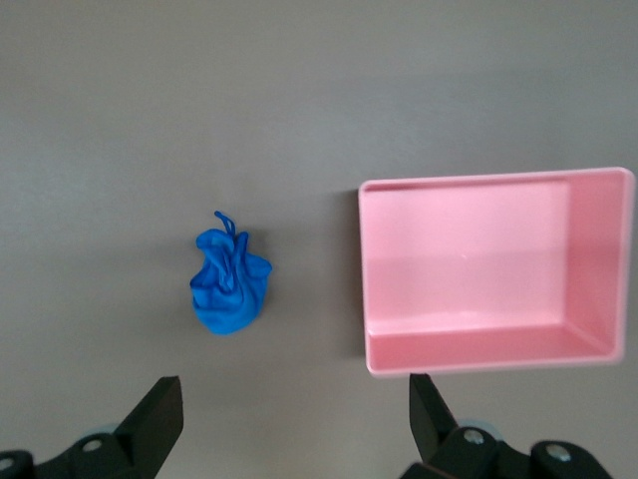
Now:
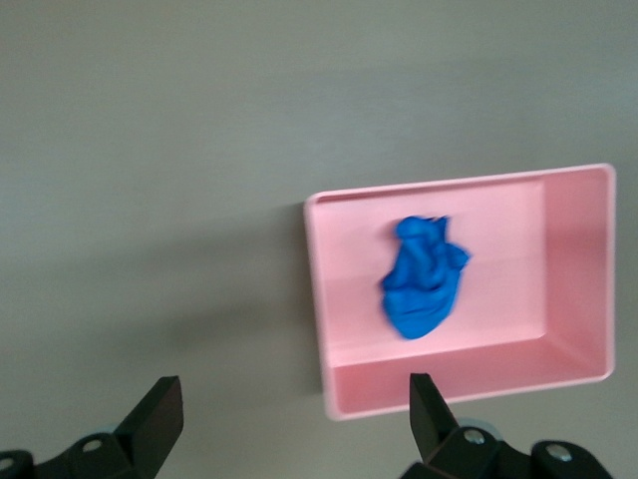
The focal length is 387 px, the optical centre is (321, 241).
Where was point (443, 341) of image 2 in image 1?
[469, 320]
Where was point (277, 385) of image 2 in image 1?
[321, 348]
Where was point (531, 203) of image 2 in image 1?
[557, 201]
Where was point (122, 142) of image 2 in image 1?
[205, 132]
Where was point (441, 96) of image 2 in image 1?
[480, 103]
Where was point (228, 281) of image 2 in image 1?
[285, 255]
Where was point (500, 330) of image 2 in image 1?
[522, 314]
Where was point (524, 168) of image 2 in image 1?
[552, 169]
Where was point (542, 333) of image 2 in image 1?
[560, 320]
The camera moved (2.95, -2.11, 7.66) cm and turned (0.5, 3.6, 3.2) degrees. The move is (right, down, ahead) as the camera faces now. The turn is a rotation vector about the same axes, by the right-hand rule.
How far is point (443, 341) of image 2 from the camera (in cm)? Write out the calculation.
Same point in image 1: (469, 320)
Lens distortion: small
With the camera's turn undone = (469, 320) rotated by (-0.5, -3.6, -3.2) degrees = (446, 314)
Disparity in y = 314 − 341 = -27 px
Pixels from centre = 314 − 241 = 73 px
Depth = (focal length × move down − pixels from centre × move ahead) / disparity = (387 × (-2.11) − 73 × 7.66) / (-27) = (-816.57 − 559.18) / (-27) = -1375.75 / (-27) = 51.0 cm
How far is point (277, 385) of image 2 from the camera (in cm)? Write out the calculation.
Same point in image 1: (321, 348)
Lens distortion: small
With the camera's turn undone = (321, 348) rotated by (-0.5, -3.6, -3.2) degrees = (303, 352)
Disparity in y = 352 − 385 = -33 px
Pixels from centre = 352 − 241 = 111 px
Depth = (focal length × move down − pixels from centre × move ahead) / disparity = (387 × (-2.11) − 111 × 7.66) / (-33) = (-816.57 − 850.26) / (-33) = -1666.83 / (-33) = 50.5 cm
